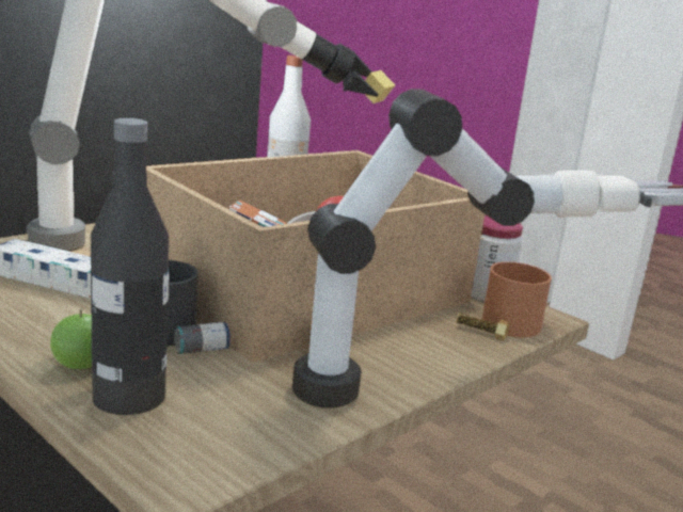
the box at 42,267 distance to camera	1099 mm
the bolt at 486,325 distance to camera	1086 mm
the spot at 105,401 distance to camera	822 mm
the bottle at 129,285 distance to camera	775 mm
